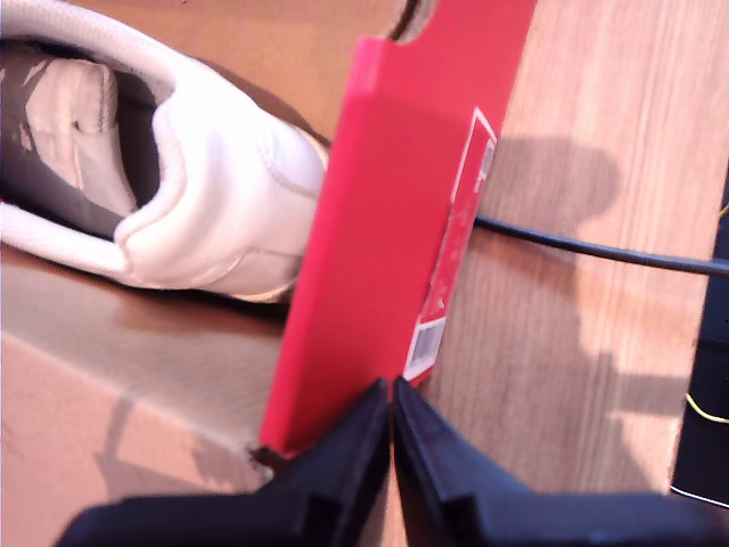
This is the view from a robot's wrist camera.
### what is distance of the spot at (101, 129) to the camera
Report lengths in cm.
roughly 16.8 centimetres

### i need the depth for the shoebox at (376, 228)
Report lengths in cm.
roughly 10.1 centimetres

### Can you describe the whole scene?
A white shoe sits inside an open cardboard box with a red outer side, resting on a wood-grain surface. Two dark gripper fingers reach in from the bottom edge near the red side. A dark cable runs off to the right, where there is a dark area with thin yellow and white lines.

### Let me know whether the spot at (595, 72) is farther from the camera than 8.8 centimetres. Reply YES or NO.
YES

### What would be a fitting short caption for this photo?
Gripper at an open shoebox

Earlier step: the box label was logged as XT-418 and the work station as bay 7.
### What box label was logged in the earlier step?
The box label was logged as XT-418.

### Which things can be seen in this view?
There is a white shoe in an open box with a red side, a dark cable, a wood-grain surface, and the dark gripper fingers.

